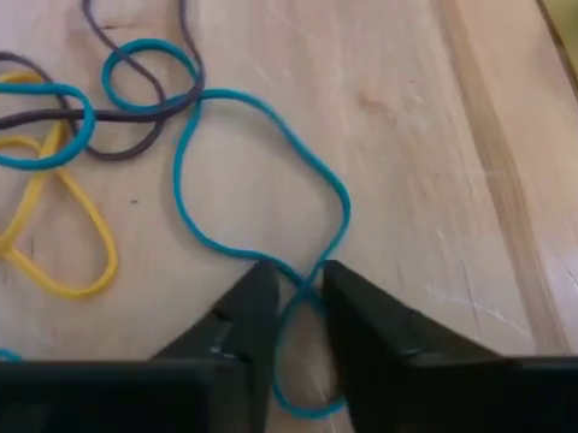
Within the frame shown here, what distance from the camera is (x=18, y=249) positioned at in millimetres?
86

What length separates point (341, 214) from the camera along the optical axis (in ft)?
0.323

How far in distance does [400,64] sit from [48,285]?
0.360 feet

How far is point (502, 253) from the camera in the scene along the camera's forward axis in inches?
4.15

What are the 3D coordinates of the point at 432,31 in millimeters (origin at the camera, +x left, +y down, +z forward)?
(-44, -57, 122)

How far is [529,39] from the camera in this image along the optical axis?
12.7 cm

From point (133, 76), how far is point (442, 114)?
8.6cm

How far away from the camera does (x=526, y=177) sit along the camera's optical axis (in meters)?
0.113

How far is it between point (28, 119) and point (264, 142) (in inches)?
2.28

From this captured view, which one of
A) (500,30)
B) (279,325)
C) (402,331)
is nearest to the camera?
(402,331)

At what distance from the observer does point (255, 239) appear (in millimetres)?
94

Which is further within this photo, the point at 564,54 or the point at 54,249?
the point at 564,54

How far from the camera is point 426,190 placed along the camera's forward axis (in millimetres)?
107

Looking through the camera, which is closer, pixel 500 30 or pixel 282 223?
pixel 282 223

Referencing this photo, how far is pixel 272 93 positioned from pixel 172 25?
0.110ft

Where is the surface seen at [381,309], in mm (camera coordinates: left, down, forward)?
(-18, 18, 77)

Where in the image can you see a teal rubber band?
(247,156)

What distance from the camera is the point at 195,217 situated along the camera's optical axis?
9.2 centimetres
